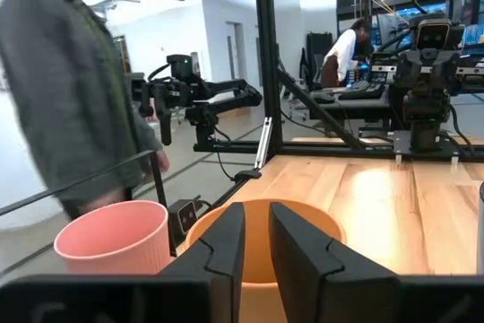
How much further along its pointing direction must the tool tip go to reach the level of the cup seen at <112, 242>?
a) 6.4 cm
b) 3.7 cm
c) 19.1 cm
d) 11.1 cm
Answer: d)
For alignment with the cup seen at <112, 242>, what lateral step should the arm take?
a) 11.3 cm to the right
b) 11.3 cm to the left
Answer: b)
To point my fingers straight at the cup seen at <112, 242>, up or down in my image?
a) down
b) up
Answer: a)
